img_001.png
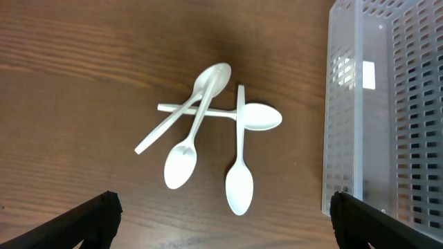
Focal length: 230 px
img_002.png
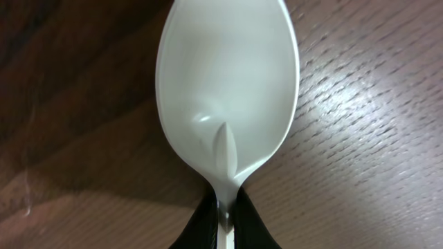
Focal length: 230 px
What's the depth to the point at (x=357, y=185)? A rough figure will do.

Approximately 9 centimetres.

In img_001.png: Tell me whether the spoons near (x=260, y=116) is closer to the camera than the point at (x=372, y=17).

Yes.

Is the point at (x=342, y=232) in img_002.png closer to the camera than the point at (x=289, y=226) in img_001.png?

Yes.

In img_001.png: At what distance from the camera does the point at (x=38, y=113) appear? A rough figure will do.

Approximately 29 centimetres.

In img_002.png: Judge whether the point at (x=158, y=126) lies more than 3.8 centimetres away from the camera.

Yes.

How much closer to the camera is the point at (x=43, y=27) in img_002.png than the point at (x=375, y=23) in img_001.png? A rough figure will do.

30 centimetres.

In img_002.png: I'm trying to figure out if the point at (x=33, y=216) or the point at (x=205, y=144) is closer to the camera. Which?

The point at (x=205, y=144).

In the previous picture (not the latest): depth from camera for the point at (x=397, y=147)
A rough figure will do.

Approximately 32 centimetres.

